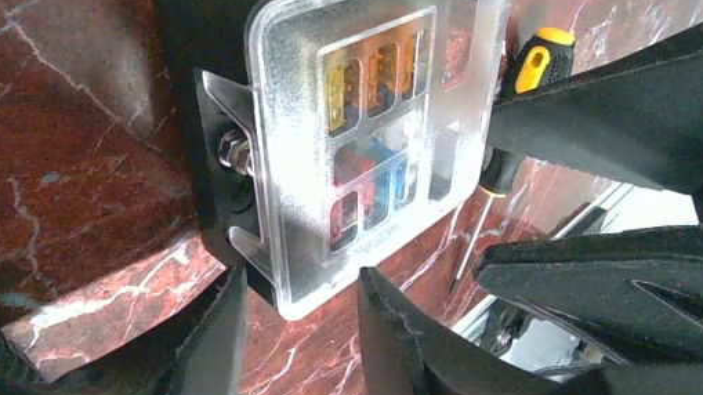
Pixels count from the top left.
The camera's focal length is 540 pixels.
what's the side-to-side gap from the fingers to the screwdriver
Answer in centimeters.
Right by 11.2 centimeters
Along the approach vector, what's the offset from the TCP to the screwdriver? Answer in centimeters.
About 11.8 centimeters
